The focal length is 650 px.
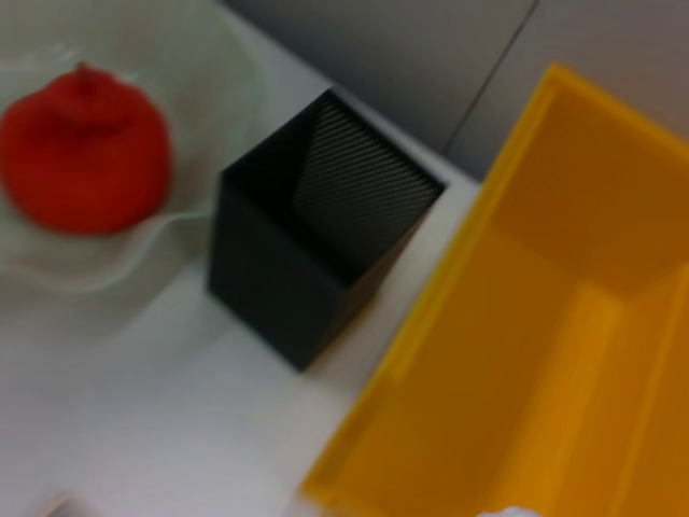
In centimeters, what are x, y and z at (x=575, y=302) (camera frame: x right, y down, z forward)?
(14.1, 2.7, 41.4)

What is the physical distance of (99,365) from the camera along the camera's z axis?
12.72 inches

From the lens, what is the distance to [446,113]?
1.470 feet

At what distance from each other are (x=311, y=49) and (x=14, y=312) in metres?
0.26

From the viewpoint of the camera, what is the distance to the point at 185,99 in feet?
1.28

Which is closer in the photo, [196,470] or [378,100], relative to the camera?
[196,470]

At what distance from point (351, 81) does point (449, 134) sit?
8.0cm

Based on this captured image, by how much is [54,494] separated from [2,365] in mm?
67

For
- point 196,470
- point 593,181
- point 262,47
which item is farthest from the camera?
point 262,47

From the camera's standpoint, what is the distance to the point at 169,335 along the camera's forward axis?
0.34 metres

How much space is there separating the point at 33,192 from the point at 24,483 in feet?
0.45

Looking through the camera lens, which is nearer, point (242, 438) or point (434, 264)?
point (242, 438)

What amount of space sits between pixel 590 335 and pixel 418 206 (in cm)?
15.8

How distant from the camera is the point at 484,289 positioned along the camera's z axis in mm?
400

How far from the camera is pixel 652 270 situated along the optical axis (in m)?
0.40

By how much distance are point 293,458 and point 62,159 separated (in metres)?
0.19

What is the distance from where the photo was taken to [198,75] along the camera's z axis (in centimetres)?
38.7

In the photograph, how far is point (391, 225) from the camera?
0.34m

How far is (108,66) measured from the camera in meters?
0.40

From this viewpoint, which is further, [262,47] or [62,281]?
[262,47]

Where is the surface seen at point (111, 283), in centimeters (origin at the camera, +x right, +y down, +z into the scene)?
(-12.6, 1.3, 34.4)

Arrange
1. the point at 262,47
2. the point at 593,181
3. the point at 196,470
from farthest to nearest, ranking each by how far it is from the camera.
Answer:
the point at 262,47 → the point at 593,181 → the point at 196,470

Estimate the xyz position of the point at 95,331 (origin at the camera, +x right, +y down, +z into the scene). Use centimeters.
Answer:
(-12.9, 3.6, 33.0)
